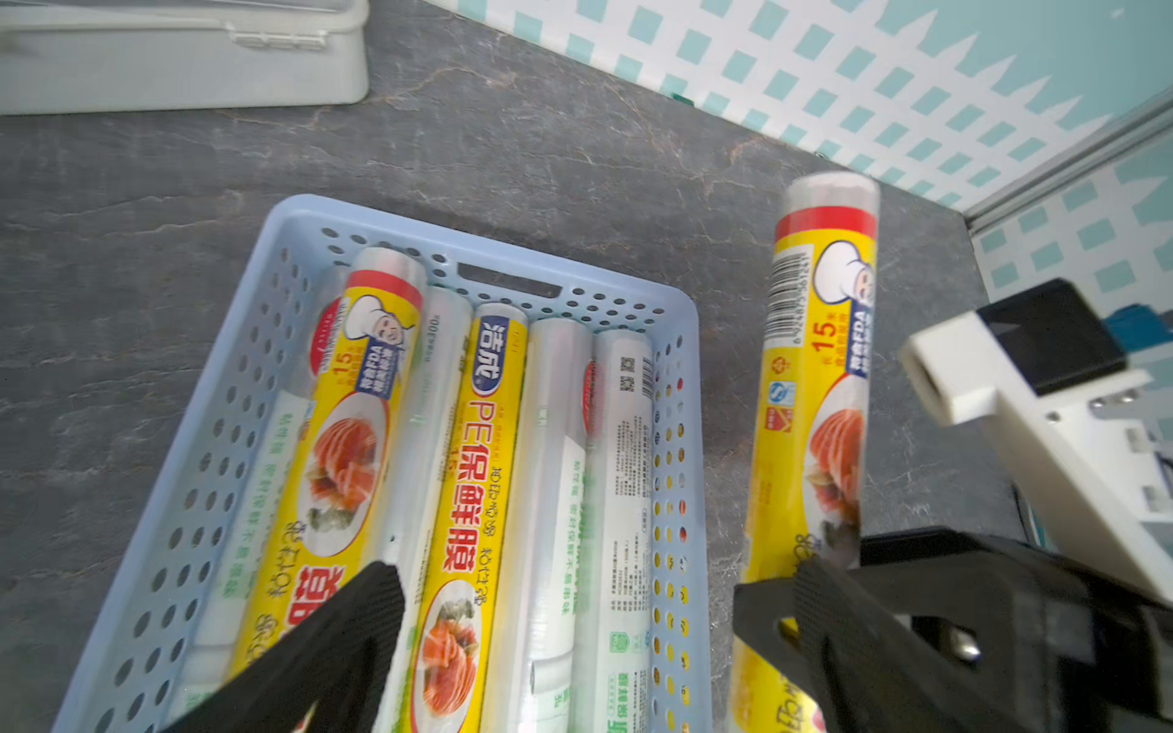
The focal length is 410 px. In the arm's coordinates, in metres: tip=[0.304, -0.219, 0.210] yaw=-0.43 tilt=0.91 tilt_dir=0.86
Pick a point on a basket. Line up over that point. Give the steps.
Basket: pixel (190, 457)
Spot straight below the gripper: (498, 558)
Offset right in the image ≈ -0.138 m
Offset up in the image ≈ 0.040 m
Image right, in the arm's axes = (cos(yaw), sin(yaw)) = (cos(-0.43), sin(-0.43)) = (0.909, -0.417)
Image up, in the arm's axes = (-sin(yaw), cos(yaw)) = (0.417, 0.909)
Move = offset right × image right + offset up × image up = -0.138 × (0.909, -0.417) + 0.040 × (0.417, 0.909) = (-0.109, 0.094) m
New position = tip + move = (0.304, -0.219) + (-0.109, 0.094) = (0.195, -0.125) m
Distance to move = √((-0.109)² + 0.094²) = 0.144 m
Lined up before the move (within 0.02 m)? 0.144 ≥ 0.02, so no
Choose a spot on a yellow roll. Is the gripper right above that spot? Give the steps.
Yellow roll: pixel (819, 380)
Spot straight below the gripper: (498, 558)
Offset right in the image ≈ 0.095 m
Offset up in the image ≈ 0.061 m
Image right, in the arm's axes = (cos(yaw), sin(yaw)) = (cos(-0.43), sin(-0.43)) = (0.909, -0.417)
Image up, in the arm's axes = (-sin(yaw), cos(yaw)) = (0.417, 0.909)
Move = offset right × image right + offset up × image up = 0.095 × (0.909, -0.417) + 0.061 × (0.417, 0.909) = (0.112, 0.016) m
New position = tip + move = (0.304, -0.219) + (0.112, 0.016) = (0.416, -0.203) m
Distance to move = √(0.112² + 0.016²) = 0.113 m
Lined up (within 0.02 m)? 0.113 ≥ 0.02, so no
